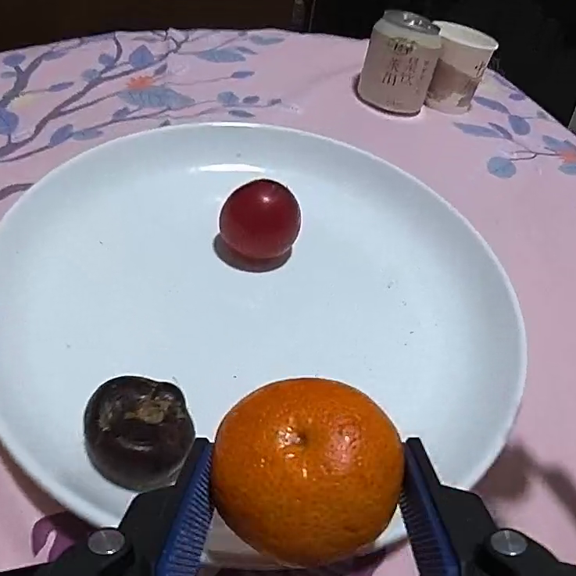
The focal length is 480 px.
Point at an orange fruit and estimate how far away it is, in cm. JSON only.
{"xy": [305, 454], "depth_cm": 10.0}
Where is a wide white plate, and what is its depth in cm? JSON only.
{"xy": [101, 278], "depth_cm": 22.2}
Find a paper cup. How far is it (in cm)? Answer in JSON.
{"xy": [466, 48], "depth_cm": 37.5}
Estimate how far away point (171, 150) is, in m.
0.27
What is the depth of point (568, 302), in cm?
28.2
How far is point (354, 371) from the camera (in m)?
0.22
